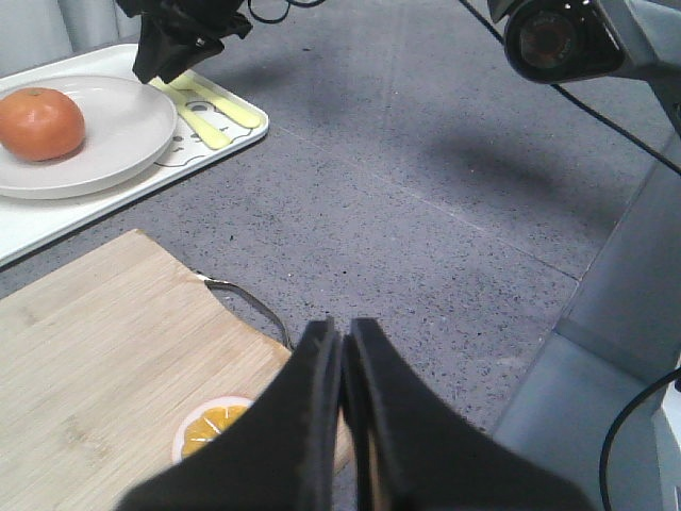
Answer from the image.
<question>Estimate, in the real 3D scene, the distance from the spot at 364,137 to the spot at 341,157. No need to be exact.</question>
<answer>0.05 metres</answer>
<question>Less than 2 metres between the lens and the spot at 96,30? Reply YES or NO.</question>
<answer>YES</answer>
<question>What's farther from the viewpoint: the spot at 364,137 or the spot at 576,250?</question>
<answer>the spot at 364,137</answer>
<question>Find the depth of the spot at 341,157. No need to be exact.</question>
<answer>0.53 metres</answer>
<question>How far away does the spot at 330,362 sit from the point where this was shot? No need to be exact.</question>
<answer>0.10 metres</answer>
